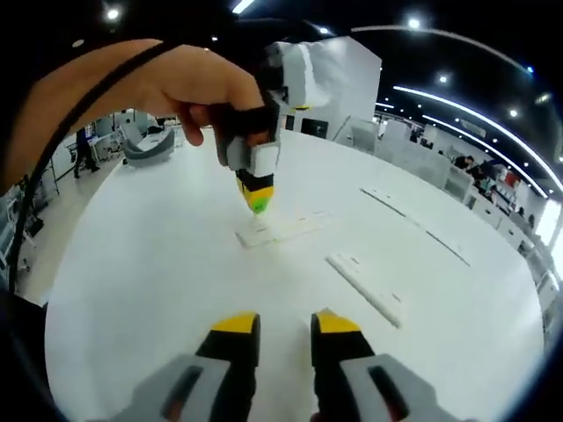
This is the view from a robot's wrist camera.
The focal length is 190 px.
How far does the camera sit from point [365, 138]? 2137 millimeters
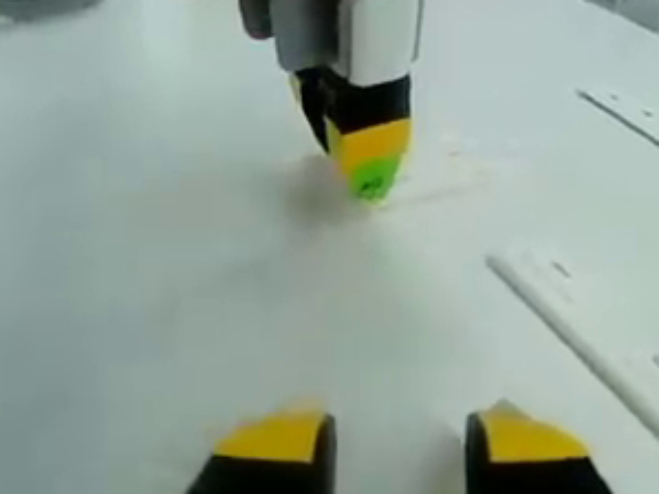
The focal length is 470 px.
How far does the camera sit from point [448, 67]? 369 millimeters
